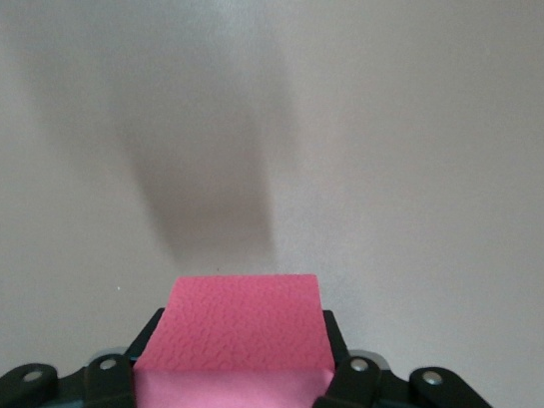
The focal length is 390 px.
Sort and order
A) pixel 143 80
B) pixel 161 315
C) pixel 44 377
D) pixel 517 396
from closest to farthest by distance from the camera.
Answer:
1. pixel 44 377
2. pixel 161 315
3. pixel 143 80
4. pixel 517 396

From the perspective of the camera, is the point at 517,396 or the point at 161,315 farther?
the point at 517,396

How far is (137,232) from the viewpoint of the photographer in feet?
0.788

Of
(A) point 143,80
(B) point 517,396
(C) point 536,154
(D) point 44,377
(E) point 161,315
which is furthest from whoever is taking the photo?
(B) point 517,396

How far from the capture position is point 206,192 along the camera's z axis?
23.8 centimetres

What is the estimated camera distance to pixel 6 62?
21.3cm

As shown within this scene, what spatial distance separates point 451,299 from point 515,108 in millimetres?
132

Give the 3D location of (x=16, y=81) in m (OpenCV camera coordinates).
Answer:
(-0.145, -0.070, 0.216)

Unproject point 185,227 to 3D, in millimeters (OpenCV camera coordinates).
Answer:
(-54, 15, 242)

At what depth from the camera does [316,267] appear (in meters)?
0.254

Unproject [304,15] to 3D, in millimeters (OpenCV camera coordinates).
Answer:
(19, -109, 220)

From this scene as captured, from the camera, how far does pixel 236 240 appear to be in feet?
0.807

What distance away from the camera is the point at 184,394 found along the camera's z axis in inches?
4.36

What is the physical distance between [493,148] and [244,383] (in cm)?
22.0

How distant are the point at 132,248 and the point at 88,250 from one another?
0.027m

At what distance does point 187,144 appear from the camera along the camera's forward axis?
23.1cm

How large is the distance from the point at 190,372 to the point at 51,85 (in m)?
0.189

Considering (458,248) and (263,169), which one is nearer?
(263,169)

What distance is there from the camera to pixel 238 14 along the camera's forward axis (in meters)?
0.217

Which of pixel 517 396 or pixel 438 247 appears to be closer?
pixel 438 247

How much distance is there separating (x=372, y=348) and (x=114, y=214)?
0.195 meters

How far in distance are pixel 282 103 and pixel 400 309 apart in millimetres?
160

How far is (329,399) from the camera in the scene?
9.3 centimetres
